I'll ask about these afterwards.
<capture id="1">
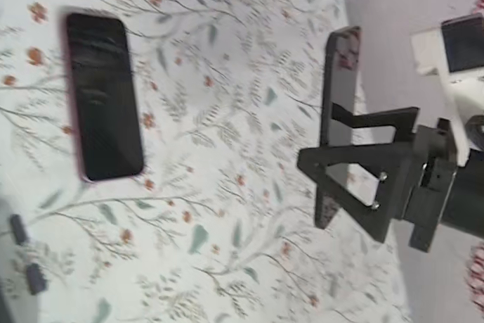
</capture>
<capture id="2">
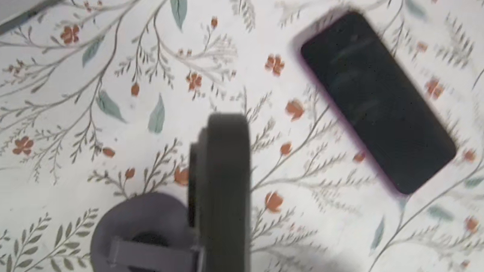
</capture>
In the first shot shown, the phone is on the left.
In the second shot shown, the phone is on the right.
